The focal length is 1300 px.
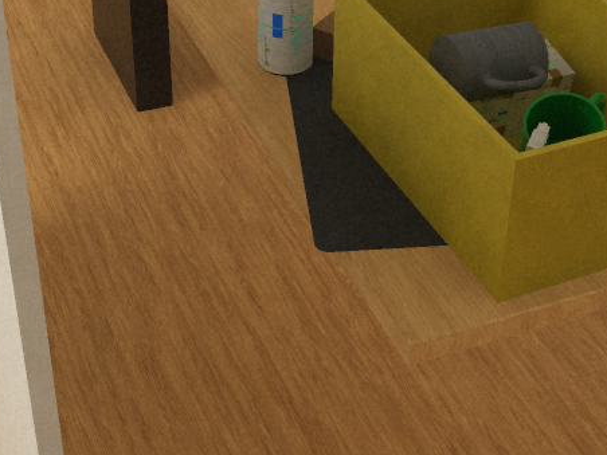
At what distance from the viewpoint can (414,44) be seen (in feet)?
4.99

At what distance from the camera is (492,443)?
2183 millimetres

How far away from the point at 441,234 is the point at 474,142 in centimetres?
14.9

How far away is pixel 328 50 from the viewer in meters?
1.61

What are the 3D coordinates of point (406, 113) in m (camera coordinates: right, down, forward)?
(0.107, -0.119, 1.348)

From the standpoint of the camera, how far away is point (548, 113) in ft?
4.39

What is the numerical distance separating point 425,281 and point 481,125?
0.18 meters

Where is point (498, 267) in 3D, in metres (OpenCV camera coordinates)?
(0.187, 0.039, 1.242)

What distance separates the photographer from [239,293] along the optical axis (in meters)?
2.48

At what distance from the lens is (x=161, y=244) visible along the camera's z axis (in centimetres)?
259.2

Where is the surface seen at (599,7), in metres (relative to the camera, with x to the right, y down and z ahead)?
(0.326, -0.243, 1.411)

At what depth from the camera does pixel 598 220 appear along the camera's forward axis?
1.26 m

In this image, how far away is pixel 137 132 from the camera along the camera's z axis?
9.526 feet

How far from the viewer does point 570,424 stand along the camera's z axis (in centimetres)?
221.6

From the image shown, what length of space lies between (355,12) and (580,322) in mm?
1189
